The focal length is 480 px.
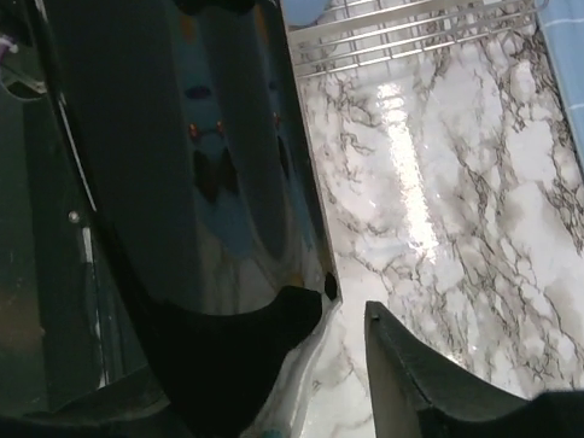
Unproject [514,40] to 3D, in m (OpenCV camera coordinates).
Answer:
(0.210, -0.169, 0.442)

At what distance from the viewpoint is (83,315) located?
0.476 metres

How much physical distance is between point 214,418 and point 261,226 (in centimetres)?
3.9

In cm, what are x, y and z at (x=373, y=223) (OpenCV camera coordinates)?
(7.6, 0.5, 43.8)

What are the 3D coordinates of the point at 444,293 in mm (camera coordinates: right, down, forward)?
(137, 67, 413)

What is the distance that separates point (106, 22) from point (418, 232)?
0.389m

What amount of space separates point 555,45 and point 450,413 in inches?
18.41

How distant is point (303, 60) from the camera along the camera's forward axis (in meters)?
0.480

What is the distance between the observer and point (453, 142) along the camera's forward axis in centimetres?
43.6

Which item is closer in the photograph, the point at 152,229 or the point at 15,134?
the point at 152,229

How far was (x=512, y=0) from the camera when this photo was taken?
1.451ft

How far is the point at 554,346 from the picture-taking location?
38.7cm

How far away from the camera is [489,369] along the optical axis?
394mm

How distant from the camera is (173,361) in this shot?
0.254 feet

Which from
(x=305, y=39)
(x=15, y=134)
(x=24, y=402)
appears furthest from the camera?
(x=15, y=134)

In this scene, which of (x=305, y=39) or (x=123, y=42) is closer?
(x=123, y=42)

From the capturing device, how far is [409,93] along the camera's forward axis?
0.453m

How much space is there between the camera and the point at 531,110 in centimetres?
42.7

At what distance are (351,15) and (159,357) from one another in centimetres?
47.0

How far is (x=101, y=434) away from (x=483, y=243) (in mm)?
408

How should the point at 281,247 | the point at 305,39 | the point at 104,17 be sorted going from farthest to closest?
the point at 305,39 > the point at 281,247 > the point at 104,17

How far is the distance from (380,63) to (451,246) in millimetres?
190
